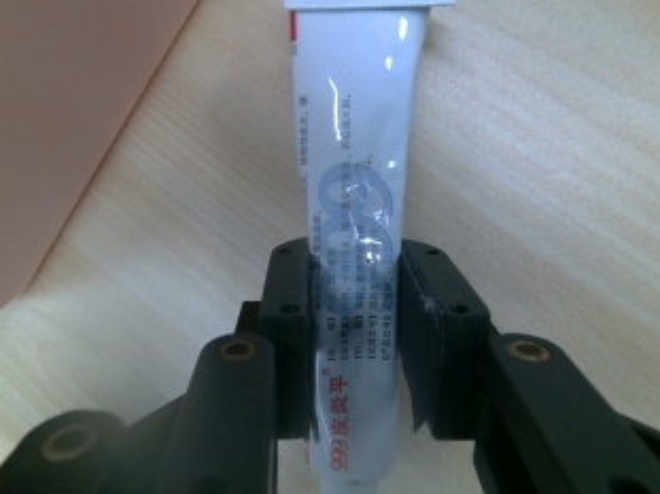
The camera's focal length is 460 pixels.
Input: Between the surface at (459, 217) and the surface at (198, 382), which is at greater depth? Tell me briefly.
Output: The farther one is the surface at (459, 217).
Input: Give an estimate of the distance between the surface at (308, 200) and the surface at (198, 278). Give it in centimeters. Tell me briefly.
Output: Approximately 5.8 centimeters.
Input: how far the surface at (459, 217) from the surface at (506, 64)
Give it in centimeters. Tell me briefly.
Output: Close to 3.8 centimeters.
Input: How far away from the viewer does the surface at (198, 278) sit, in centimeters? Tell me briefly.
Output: Depth: 13.3 centimeters.
